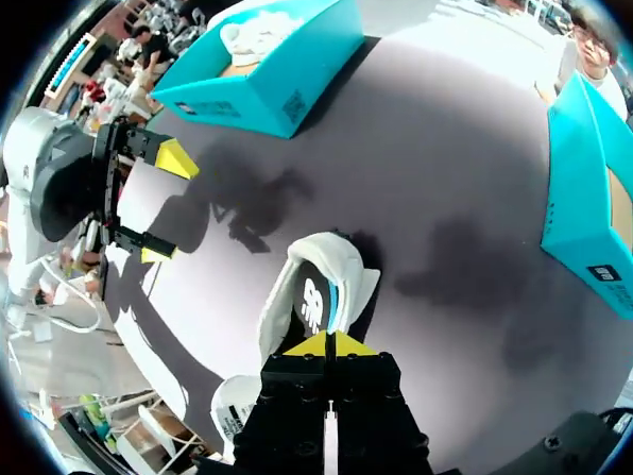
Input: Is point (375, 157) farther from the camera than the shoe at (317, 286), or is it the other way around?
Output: point (375, 157)
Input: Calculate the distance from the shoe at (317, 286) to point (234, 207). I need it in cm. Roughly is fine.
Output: 22 cm
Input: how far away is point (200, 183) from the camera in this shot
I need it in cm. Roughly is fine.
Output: 38 cm
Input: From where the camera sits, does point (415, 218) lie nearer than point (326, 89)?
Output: yes
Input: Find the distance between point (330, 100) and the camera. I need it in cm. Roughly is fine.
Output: 33 cm
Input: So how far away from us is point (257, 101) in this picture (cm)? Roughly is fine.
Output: 24 cm
